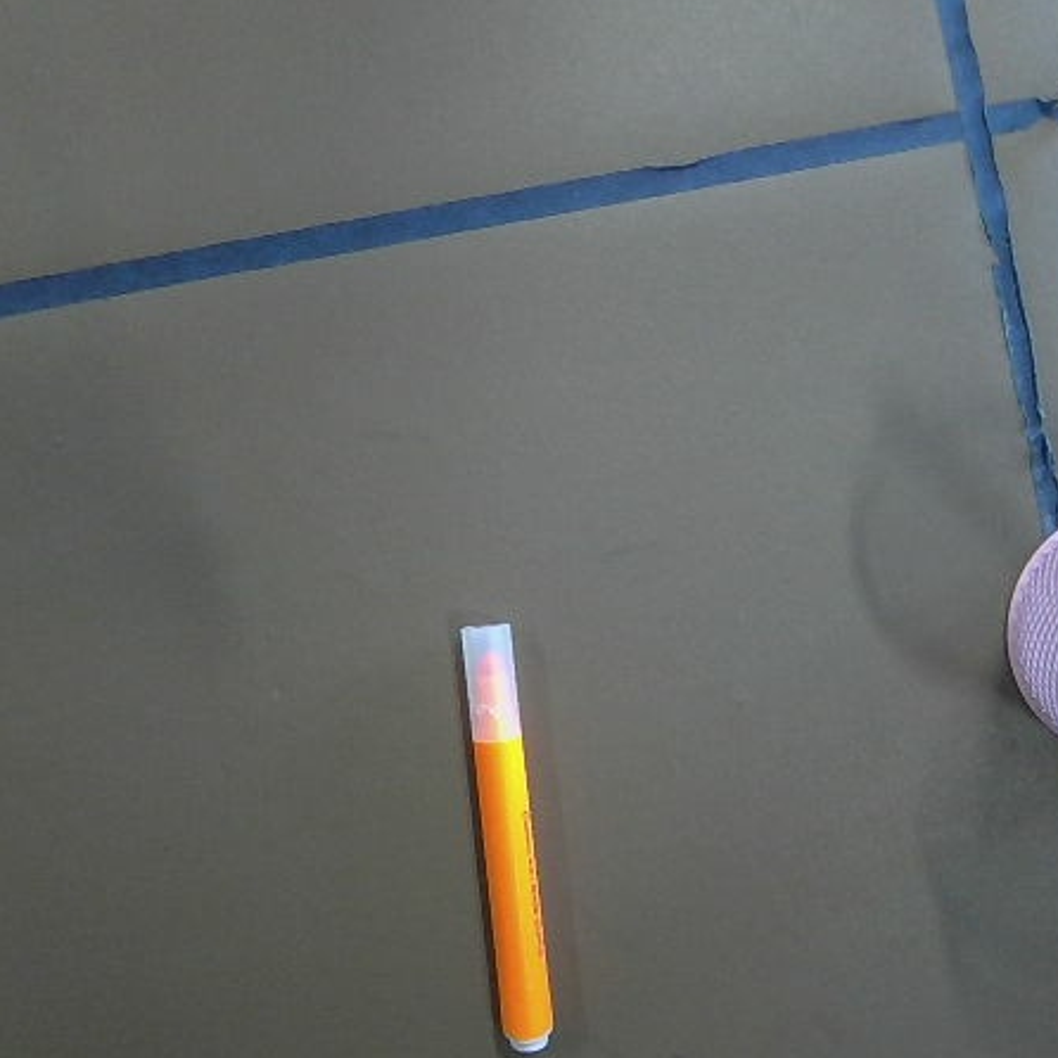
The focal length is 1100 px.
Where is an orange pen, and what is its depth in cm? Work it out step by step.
Pixel: (520, 971)
Opposite edges: (486, 627), (530, 1052)
Apparent span = sqrt((530 - 486)^2 + (1052 - 627)^2) = 427 px
True span: about 13.3 cm
Distance from the camera = focal length * true span / apparent span = 1100 * 13.3 / 427 = 34.3 cm
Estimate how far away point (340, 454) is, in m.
0.35
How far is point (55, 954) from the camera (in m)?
0.34
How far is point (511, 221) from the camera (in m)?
0.35
